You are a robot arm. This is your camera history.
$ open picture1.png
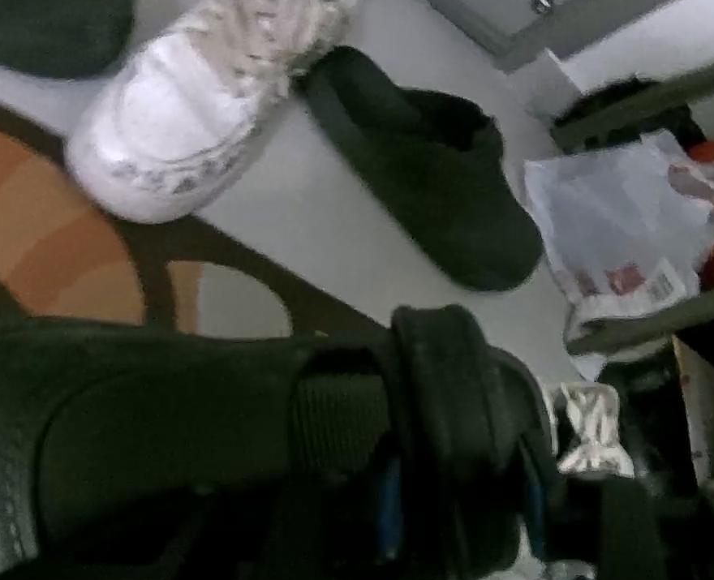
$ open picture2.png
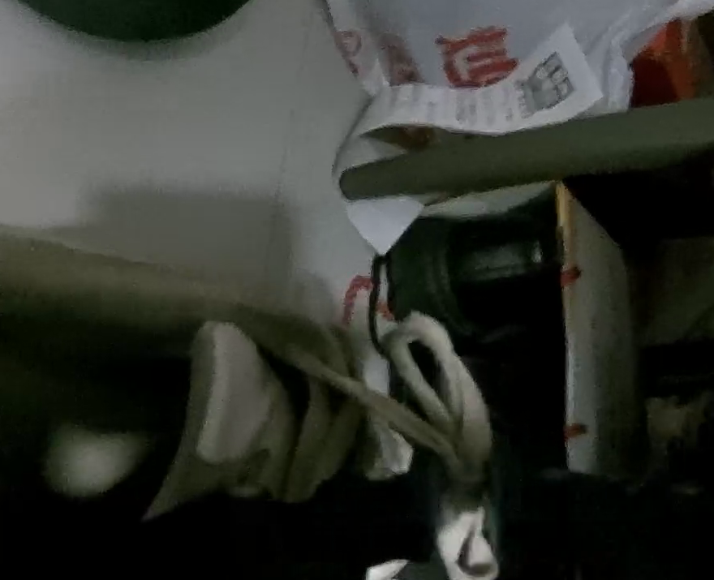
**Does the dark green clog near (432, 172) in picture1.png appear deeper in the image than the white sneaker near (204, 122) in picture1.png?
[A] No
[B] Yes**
B

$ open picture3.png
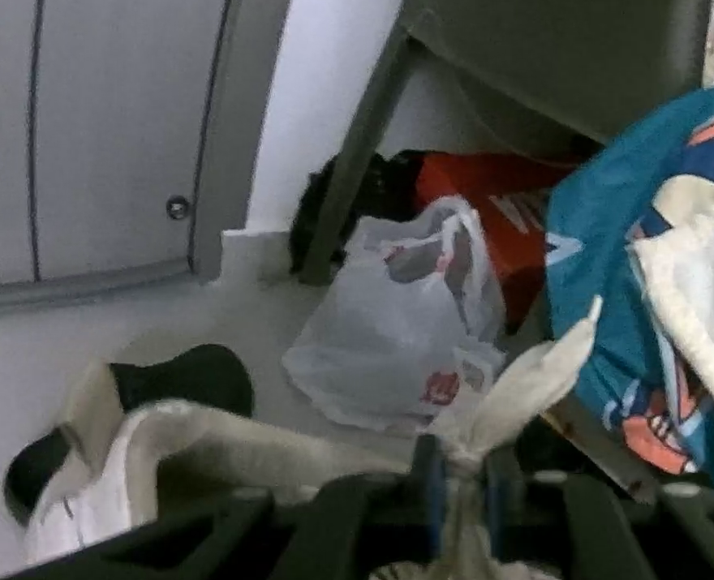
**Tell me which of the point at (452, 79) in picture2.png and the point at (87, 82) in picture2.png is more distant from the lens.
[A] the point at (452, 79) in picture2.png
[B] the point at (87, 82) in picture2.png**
A

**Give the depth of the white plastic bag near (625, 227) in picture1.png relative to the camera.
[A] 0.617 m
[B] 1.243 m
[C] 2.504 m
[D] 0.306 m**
A

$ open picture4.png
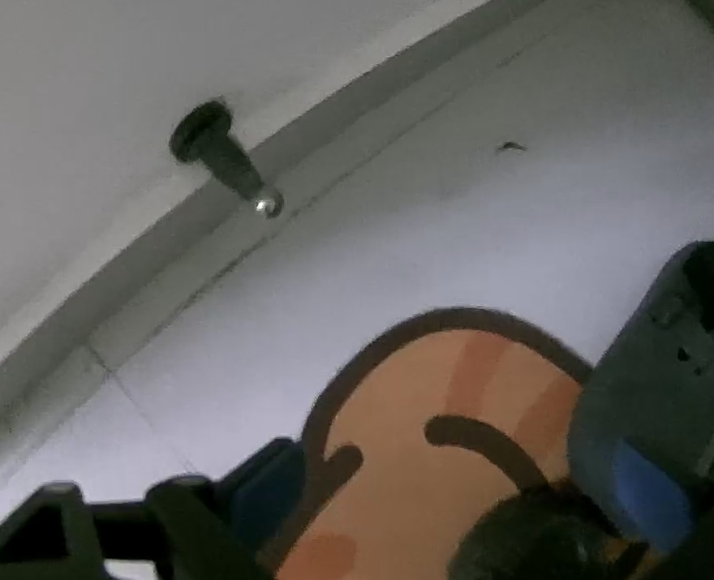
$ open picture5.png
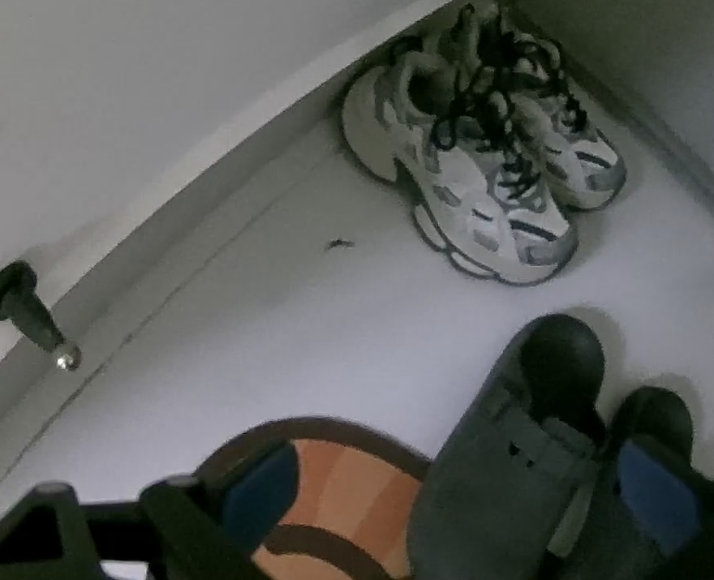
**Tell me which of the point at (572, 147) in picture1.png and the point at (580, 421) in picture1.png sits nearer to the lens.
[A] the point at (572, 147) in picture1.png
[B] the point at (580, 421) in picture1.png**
B

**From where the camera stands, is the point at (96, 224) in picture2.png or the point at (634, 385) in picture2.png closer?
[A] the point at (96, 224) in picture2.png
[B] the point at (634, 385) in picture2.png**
A

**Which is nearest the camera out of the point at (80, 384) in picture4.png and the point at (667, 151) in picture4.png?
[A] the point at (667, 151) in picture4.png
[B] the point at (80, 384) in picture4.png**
B

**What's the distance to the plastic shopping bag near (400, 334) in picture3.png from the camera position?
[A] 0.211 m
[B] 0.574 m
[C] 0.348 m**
B

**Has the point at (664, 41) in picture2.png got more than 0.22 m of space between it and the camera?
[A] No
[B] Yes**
B

